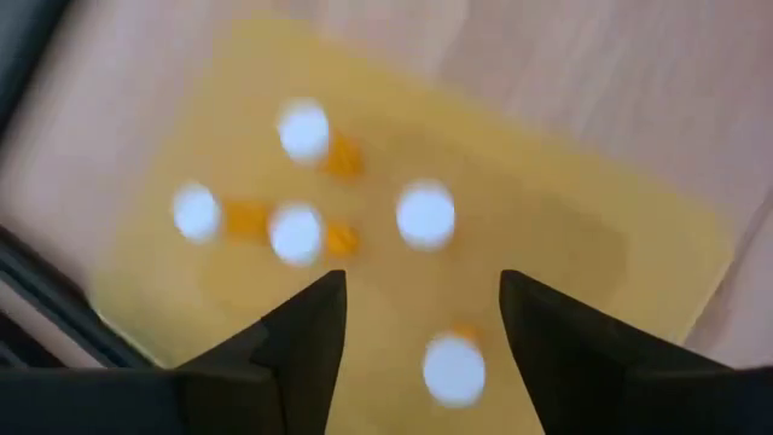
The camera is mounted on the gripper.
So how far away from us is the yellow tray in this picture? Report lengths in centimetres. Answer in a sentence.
Relative to the camera, the yellow tray sits at a depth of 21.2 centimeters.

